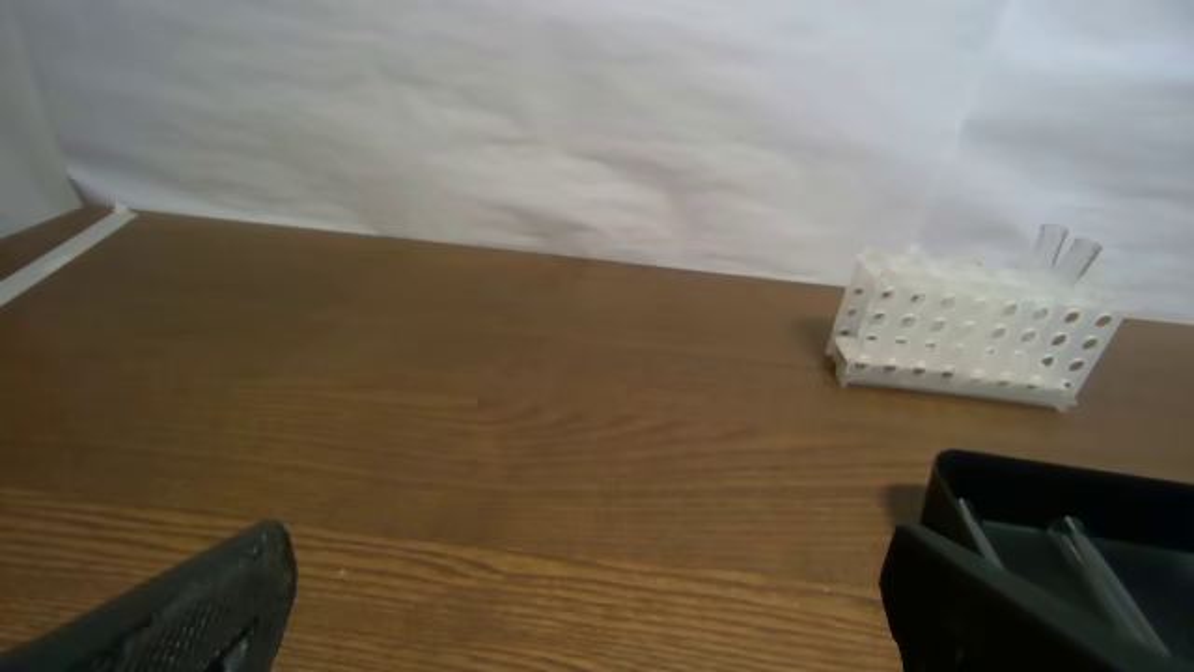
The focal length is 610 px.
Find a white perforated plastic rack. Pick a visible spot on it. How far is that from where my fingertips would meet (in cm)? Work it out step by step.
Where the fingertips would meet: at (586, 560), depth ≈ 9.7 cm
White perforated plastic rack: at (952, 327), depth ≈ 44.5 cm
Forward = object depth - fingertip depth = 44.5 - 9.7 = 34.8 cm
Right of the fingertips ≈ 27.1 cm
Down from the fingertips ≈ -4.3 cm
Total distance = √(forward² + right² + down²) = √(34.8² + 27.1² + (-4.3)²) = 44.3 cm
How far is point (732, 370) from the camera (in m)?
0.472
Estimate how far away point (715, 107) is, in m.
0.550
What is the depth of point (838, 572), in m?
0.312
